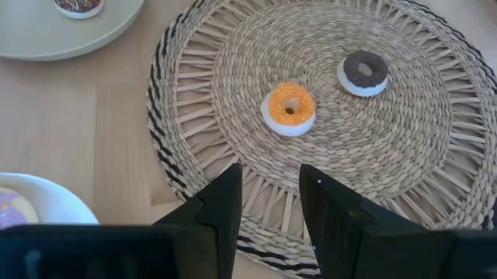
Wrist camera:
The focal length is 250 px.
Can you confirm the jaws are lined up with the orange donut at (290, 108) to within 2 inches? Write 1 for yes and 0 for no. 1
Would a 3 inches advance of the TCP along its approach vector fall short of the orange donut at (290, 108)? Write 1 for yes and 0 for no. 1
